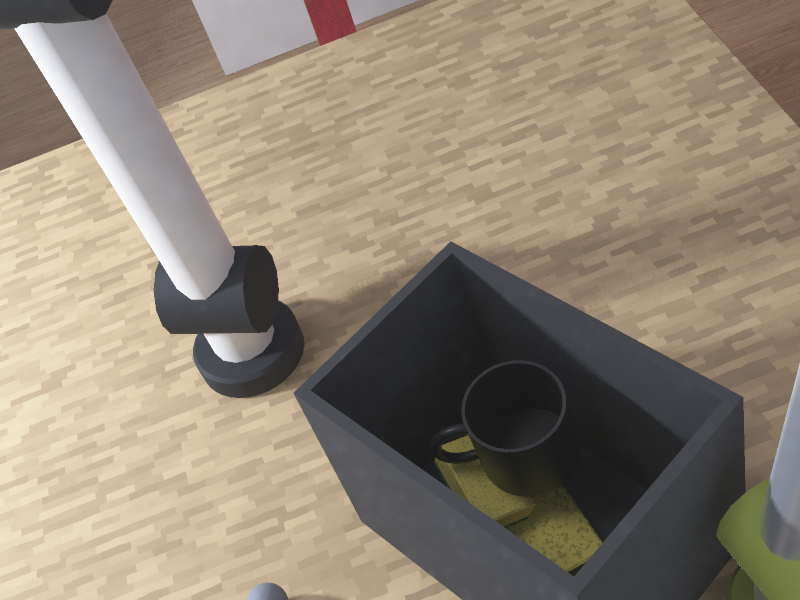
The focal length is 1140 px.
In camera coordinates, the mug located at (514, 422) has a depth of 1.0 m.
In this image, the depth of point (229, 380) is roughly 1.2 m.
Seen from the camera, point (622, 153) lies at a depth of 1.4 m.
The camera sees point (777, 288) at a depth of 1.2 m.
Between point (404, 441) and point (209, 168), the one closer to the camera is point (404, 441).
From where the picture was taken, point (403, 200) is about 1.4 m away.
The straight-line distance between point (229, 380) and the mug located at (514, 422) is 0.3 m.
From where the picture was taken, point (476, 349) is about 1.1 m away.
